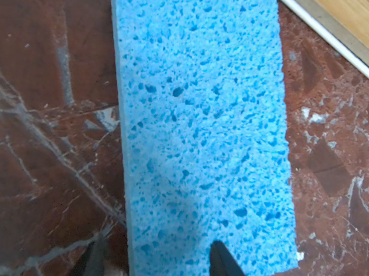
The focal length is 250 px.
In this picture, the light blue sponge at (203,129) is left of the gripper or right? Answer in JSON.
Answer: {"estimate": "right"}
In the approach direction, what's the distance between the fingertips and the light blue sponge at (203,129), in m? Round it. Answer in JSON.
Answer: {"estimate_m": 0.03}
